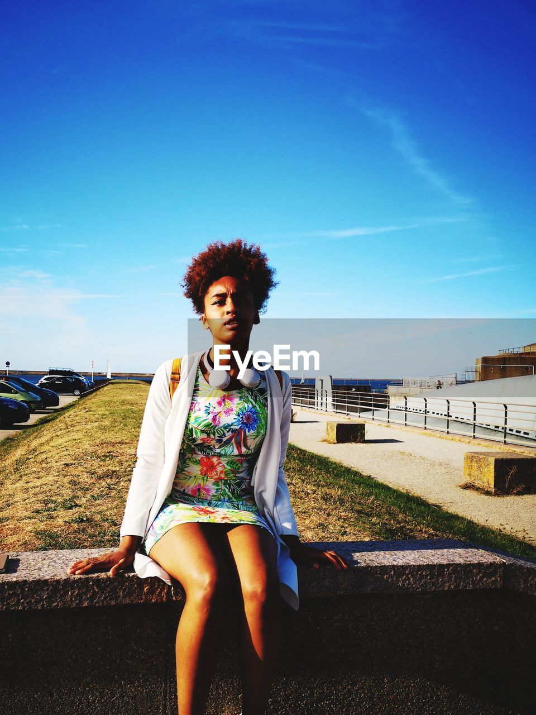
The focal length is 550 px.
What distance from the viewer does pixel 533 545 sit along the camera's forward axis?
5.83 m

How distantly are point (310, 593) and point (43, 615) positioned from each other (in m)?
1.08

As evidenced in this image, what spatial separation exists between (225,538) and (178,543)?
20 centimetres

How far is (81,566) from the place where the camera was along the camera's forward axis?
2.22m

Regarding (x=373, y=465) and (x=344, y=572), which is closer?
(x=344, y=572)

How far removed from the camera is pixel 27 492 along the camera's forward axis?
6598 millimetres

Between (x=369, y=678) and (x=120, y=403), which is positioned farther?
(x=120, y=403)

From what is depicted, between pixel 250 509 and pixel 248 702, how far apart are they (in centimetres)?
74

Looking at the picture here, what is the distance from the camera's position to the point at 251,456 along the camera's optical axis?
2521mm

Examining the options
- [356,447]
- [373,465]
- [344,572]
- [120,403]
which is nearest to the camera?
[344,572]

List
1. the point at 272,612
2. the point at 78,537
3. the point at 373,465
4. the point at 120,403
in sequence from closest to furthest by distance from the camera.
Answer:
1. the point at 272,612
2. the point at 78,537
3. the point at 373,465
4. the point at 120,403

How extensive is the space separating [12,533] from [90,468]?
2990 mm

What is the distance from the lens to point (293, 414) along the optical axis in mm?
25094

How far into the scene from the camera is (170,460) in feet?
7.95

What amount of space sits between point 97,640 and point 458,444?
13.3 m

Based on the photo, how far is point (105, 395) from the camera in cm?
2812

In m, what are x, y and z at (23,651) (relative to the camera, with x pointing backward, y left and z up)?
(-2.22, 0.98, -1.18)

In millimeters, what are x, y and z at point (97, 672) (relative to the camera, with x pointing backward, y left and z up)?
(-2285, 702, -1300)

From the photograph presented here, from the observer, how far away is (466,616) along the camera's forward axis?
253 centimetres

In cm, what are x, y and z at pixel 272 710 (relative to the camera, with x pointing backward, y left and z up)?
(-243, -2, -155)

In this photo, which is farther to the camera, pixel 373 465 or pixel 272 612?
pixel 373 465

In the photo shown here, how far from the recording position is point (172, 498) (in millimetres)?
2461

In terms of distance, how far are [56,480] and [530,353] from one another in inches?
1686
